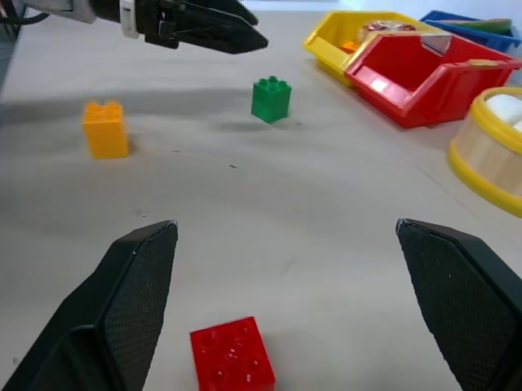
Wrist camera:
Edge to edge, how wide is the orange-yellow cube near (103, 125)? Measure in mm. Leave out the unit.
32
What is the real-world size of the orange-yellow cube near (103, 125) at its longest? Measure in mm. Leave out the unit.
46
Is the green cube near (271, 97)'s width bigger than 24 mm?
yes
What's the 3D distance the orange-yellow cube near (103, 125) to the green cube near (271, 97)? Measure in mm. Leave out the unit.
168
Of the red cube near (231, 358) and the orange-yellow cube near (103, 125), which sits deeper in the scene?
orange-yellow cube
